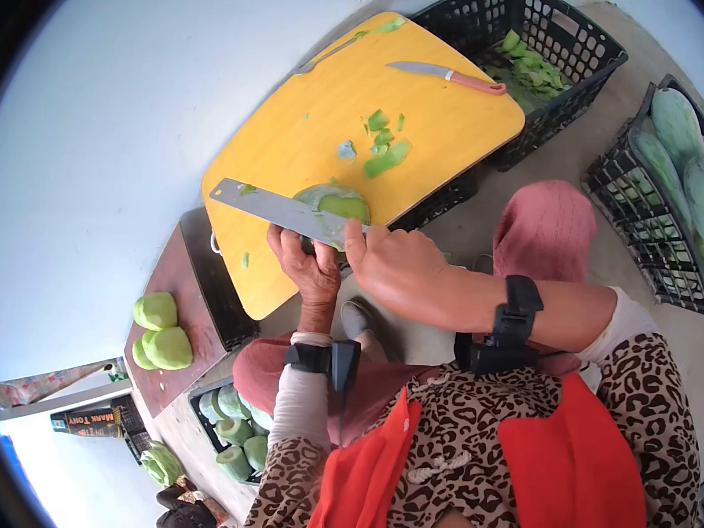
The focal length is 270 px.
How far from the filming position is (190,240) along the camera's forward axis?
71.3 centimetres

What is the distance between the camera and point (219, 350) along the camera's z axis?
0.59m

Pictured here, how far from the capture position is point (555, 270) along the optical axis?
0.25 metres

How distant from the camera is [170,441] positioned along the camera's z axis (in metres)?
1.57

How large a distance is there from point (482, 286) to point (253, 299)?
1.386 ft

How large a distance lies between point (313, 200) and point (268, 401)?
289mm

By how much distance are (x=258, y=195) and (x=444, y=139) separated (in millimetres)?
271

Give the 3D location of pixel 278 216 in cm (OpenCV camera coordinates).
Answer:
(-9.1, -5.8, 32.2)

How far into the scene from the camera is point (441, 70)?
0.34m

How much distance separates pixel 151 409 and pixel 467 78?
1640 mm

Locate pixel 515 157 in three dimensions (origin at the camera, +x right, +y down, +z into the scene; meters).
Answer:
(0.392, -0.266, 0.536)

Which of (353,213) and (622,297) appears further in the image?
(353,213)

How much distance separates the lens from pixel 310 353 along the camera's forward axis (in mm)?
333

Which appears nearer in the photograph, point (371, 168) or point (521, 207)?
point (521, 207)

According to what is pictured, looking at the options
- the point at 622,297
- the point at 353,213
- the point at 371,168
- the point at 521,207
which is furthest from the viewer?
the point at 371,168

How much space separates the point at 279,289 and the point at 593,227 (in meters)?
0.49

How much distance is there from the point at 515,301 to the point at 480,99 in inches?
12.22

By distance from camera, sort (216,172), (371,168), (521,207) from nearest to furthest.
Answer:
(521,207)
(371,168)
(216,172)

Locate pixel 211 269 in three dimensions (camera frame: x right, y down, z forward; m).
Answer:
(-0.496, 0.015, 0.863)

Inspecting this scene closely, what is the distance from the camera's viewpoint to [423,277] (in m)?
0.24

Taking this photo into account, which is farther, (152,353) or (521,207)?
(152,353)

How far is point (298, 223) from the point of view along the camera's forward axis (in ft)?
1.04

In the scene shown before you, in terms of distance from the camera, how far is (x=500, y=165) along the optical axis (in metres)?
0.57
